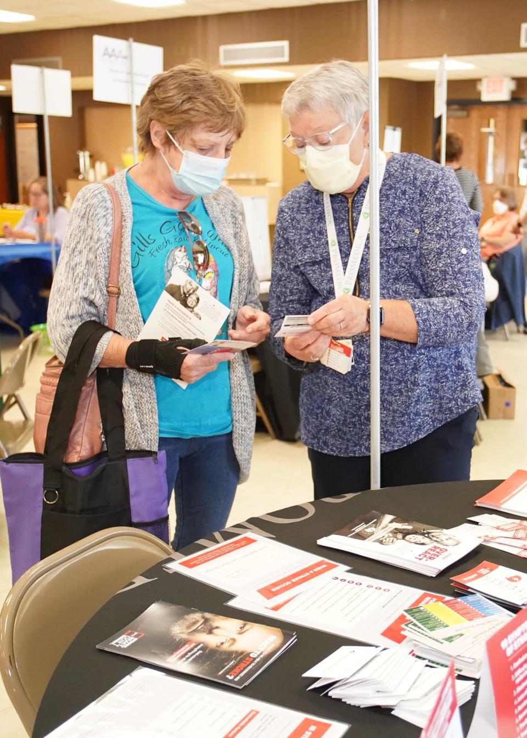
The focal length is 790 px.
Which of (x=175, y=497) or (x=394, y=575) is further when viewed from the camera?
(x=175, y=497)

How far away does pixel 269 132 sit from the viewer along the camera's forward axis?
11.3 m

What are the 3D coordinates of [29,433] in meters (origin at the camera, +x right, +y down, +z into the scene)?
(-0.98, 0.27, 3.33)

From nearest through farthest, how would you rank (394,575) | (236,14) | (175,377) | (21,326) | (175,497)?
(394,575) → (175,377) → (175,497) → (21,326) → (236,14)

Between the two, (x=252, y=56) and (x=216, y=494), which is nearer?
(x=216, y=494)

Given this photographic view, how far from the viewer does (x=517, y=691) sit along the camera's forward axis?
0.71m

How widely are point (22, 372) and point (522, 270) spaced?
535 cm

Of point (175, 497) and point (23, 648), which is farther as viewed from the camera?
point (175, 497)

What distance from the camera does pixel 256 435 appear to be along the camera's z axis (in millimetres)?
4828

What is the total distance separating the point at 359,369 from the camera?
184 cm

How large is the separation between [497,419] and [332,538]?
4.04 meters

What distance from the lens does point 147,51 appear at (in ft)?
14.7

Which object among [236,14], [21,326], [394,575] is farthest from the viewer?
[236,14]

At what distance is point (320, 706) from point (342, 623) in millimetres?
192

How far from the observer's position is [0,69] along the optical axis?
10.7m

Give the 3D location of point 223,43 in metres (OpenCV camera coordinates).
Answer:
(-0.46, -3.75, 9.15)

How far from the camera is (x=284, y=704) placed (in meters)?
0.93

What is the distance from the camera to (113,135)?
12.4 meters

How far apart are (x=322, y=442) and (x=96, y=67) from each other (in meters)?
3.15

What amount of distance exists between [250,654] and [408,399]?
2.92ft

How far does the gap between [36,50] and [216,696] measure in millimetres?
10781

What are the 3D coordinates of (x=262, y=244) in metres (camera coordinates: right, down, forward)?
(-0.01, -0.79, 5.02)

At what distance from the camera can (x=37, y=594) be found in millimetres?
1291
